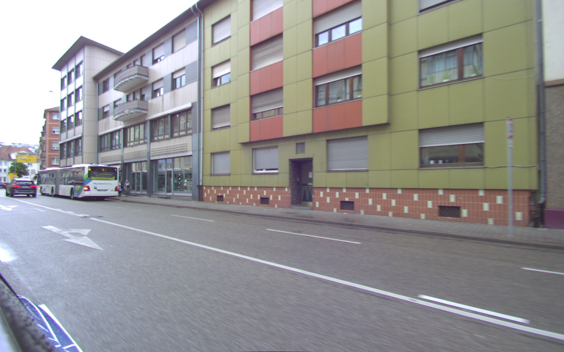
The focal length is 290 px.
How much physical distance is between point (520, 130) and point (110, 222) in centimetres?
1405

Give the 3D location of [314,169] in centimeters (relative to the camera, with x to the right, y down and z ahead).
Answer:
(196, -30, 1563)

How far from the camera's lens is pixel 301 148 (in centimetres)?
1536

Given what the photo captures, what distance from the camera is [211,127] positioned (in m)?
20.6

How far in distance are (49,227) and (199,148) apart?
500 inches

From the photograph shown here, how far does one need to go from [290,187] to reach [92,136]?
101 feet

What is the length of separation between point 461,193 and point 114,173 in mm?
24238

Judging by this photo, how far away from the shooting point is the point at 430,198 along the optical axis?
36.6 feet

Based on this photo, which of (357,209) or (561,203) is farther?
(357,209)

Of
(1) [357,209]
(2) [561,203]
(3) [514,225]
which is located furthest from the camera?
(1) [357,209]

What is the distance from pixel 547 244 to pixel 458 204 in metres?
3.44

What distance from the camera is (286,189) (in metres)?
15.8

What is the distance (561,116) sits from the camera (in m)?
8.79

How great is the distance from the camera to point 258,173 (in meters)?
17.5

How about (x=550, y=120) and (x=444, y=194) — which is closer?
(x=550, y=120)

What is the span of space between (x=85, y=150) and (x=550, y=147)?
135 feet

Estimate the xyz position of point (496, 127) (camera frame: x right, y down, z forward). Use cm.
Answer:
(731, -156, 981)

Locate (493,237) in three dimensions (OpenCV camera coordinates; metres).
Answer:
(5.81, 1.64, 7.88)

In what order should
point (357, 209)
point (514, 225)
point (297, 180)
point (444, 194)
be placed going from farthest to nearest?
point (297, 180) → point (357, 209) → point (444, 194) → point (514, 225)

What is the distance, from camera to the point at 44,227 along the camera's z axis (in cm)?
924

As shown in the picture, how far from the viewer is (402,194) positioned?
11.8 metres

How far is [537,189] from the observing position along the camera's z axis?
9.17 m

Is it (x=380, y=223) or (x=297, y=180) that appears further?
(x=297, y=180)
